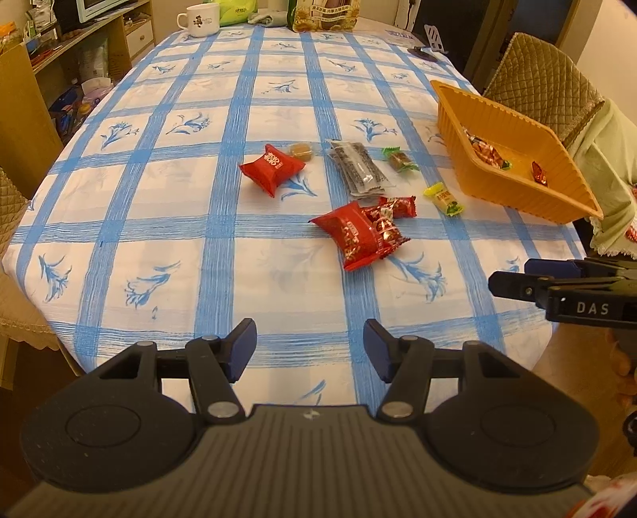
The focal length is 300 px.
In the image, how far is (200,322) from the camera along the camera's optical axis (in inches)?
8.39

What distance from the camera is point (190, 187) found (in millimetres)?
285

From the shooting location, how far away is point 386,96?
1.457 ft

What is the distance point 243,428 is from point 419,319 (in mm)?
212

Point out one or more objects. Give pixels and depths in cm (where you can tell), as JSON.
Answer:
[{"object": "yellow sweet", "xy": [443, 198], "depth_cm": 30.2}, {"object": "white mug", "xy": [199, 19], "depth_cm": 51.5}, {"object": "green sweet", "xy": [399, 159], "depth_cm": 32.5}, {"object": "dark sesame bar", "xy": [361, 167], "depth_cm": 29.4}, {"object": "orange tray", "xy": [469, 167]}, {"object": "table", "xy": [222, 256], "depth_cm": 24.7}]

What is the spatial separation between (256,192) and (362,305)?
15.1cm

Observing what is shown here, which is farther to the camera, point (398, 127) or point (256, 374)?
point (398, 127)

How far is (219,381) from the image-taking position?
71 millimetres

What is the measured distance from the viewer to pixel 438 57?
0.650 meters

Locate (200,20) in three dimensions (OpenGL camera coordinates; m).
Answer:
(-0.265, 0.560, -0.518)

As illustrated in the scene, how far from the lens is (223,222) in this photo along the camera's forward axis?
0.265 m

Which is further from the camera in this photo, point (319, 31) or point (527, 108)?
point (527, 108)

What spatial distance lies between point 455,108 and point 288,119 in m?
0.265

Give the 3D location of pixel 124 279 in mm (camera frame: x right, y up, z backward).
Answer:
(-163, -24, -222)

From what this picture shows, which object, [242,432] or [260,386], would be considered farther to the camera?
[260,386]

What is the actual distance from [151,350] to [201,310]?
141mm

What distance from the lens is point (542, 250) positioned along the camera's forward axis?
301mm

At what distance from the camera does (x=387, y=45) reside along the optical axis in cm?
63.1
